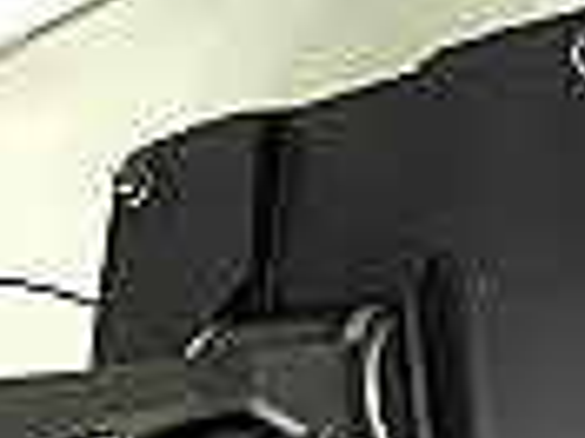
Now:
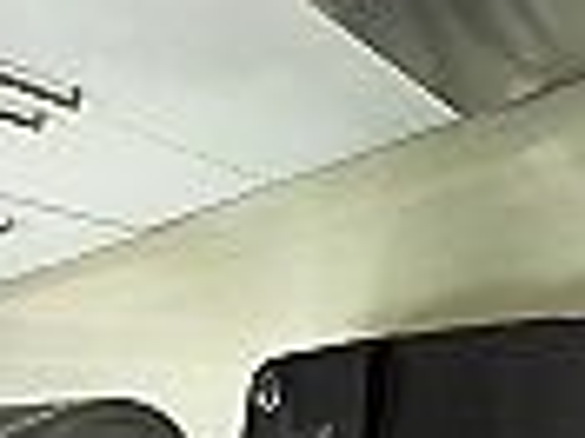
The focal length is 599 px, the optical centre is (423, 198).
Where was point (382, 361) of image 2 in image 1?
[275, 139]
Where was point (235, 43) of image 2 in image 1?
out of view
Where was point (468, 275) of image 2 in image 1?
[374, 70]
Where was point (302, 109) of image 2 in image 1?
out of view
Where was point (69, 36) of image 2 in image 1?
out of view
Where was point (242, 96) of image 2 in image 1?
out of view
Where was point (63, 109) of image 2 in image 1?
out of view
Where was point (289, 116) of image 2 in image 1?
out of view
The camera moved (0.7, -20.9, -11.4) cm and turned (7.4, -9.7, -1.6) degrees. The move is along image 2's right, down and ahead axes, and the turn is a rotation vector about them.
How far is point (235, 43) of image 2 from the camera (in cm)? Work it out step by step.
Match in image 1: out of view, so can't triangulate
Depth ≈ 80.8 cm
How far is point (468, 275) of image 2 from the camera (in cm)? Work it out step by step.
Match in image 1: (374, 70)
Lens distortion: small
Corrected for the turn = (374, 70) rotated by (-7.4, 9.7, 1.6) degrees = (478, 149)
Shift in y = 149 - 275 = -126 px
Pixels from centre = 149 - 198 = -49 px
Depth = (focal length * move down - pixels from centre * move ahead) / shift = (599 * (-20.9) - (-49) * (-11.4)) / (-126) = (-12519.1 - 558.6) / (-126) = -13077.7 / (-126) = 103.8 cm
